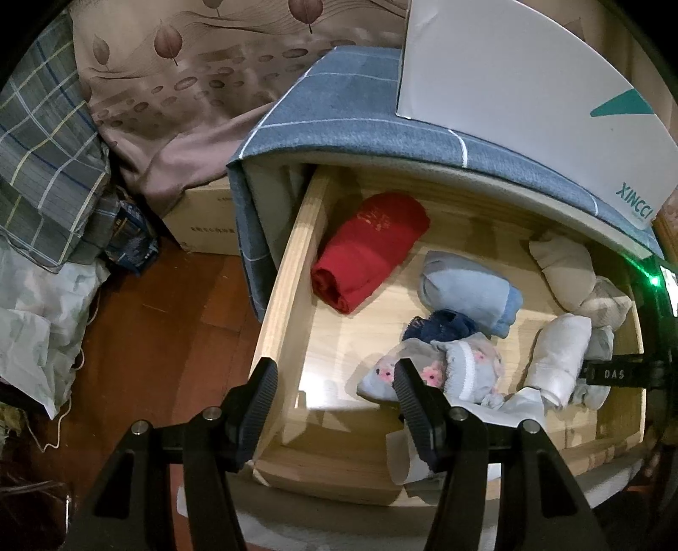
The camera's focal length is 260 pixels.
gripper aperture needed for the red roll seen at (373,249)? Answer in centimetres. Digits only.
5.9
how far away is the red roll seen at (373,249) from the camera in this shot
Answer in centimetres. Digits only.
20.8
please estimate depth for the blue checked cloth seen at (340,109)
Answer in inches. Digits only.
5.9
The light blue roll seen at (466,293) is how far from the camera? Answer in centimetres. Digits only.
20.2
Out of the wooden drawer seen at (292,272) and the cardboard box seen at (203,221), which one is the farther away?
cardboard box
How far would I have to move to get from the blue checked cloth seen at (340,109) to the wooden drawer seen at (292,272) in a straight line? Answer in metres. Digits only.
0.120
